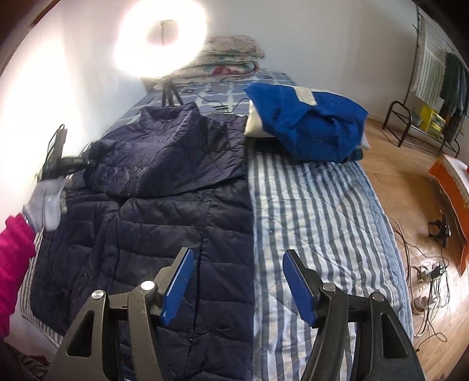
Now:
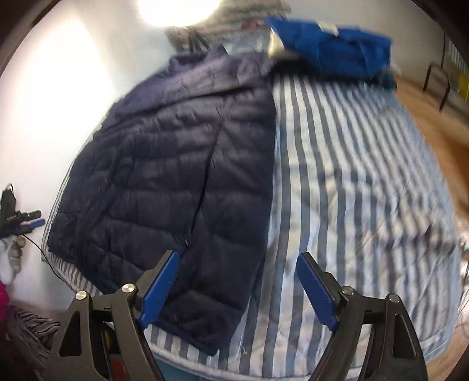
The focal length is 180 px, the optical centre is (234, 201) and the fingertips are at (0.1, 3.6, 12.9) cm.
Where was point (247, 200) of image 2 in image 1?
[237, 306]
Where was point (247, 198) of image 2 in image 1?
[237, 304]
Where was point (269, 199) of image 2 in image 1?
[253, 302]
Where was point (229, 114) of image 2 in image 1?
[210, 215]
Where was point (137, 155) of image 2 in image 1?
[121, 244]
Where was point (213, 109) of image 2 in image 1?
[194, 206]
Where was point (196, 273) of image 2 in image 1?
[204, 361]
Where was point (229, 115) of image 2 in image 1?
[210, 216]
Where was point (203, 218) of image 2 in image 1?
[202, 321]
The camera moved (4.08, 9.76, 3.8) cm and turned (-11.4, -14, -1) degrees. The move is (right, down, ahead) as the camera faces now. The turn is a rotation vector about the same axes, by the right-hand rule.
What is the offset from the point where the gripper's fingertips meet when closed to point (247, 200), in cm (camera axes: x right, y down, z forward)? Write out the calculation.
Match in image 1: (237, 306)
Lens distortion: too large to triangulate
Estimated depth ≈ 18.8 cm
Right of the camera = (x - centre x) × depth / focal length = (247 - 234) × 18.8 / 180 = 1.4 cm
Down from the camera = (y - centre y) × depth / focal length = (200 - 201) × 18.8 / 180 = -0.1 cm
From the fingertips = (right, down, depth) - fingertips = (1.4, -0.1, 18.8) - (0.1, 3.6, 12.9) = (1.3, -3.7, 5.9) cm
Between the fingers? no
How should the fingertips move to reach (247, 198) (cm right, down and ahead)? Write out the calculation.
Match in image 1: (237, 304)
Lens distortion: too large to triangulate
Estimated depth ≈ 18.9 cm
Right of the camera = (x - centre x) × depth / focal length = (247 - 234) × 18.9 / 180 = 1.4 cm
Down from the camera = (y - centre y) × depth / focal length = (198 - 201) × 18.9 / 180 = -0.3 cm
From the fingertips = (right, down, depth) - fingertips = (1.4, -0.3, 18.9) - (0.1, 3.6, 12.9) = (1.3, -3.9, 6.0) cm
Between the fingers? no
